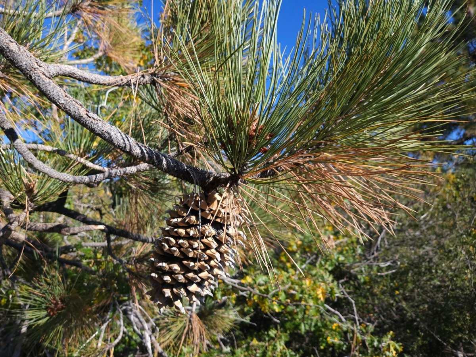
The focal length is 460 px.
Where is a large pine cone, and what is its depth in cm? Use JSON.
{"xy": [194, 249], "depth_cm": 73.2}
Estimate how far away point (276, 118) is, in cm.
65.0
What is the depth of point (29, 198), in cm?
99.8
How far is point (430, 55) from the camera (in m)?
0.646
